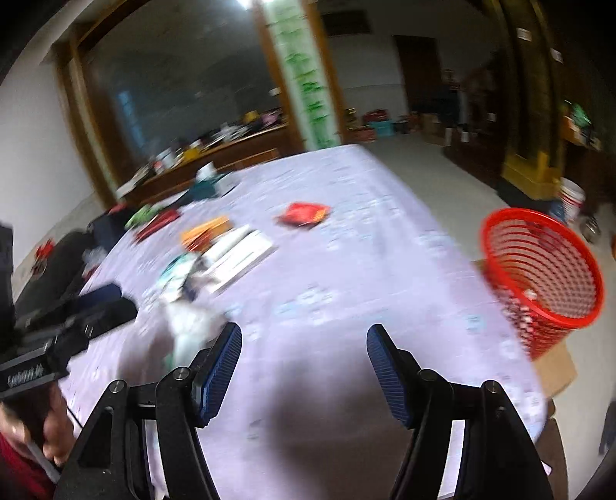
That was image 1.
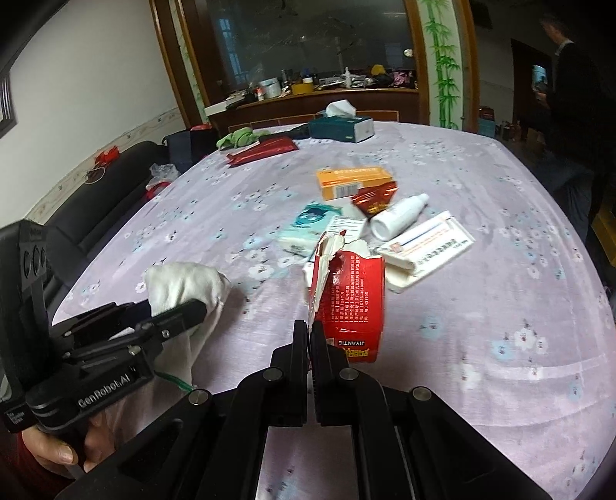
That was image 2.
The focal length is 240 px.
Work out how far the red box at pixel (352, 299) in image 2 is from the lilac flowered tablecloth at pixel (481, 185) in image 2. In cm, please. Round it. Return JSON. {"answer_cm": 35}
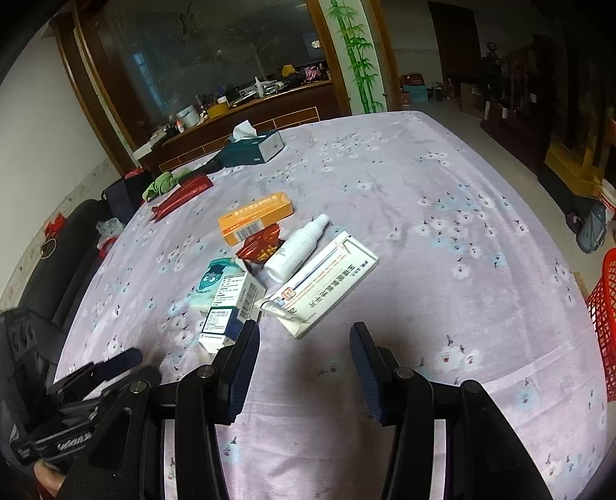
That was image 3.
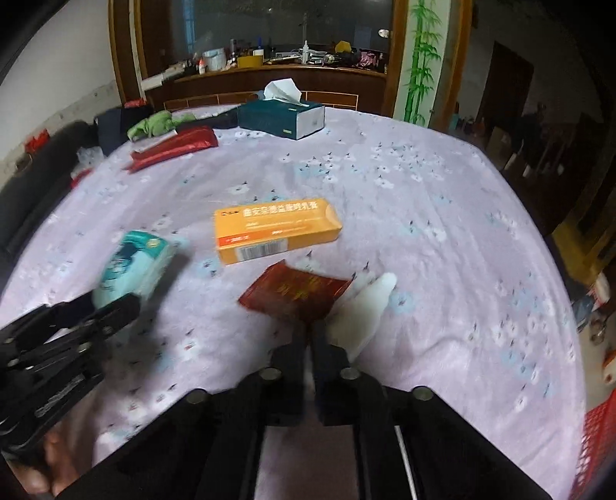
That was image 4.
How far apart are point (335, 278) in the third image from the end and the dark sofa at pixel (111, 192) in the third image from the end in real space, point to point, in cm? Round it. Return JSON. {"answer_cm": 138}
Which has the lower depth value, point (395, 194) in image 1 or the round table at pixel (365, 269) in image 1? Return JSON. {"answer": "round table at pixel (365, 269) in image 1"}
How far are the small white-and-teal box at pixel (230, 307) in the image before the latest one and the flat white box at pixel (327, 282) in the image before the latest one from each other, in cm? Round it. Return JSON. {"answer_cm": 9}
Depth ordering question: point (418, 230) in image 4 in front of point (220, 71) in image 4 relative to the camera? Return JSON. {"answer": true}
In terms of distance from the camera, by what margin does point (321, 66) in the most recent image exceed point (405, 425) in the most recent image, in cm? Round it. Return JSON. {"answer_cm": 59}
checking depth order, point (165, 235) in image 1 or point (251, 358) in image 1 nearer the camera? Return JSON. {"answer": "point (251, 358) in image 1"}
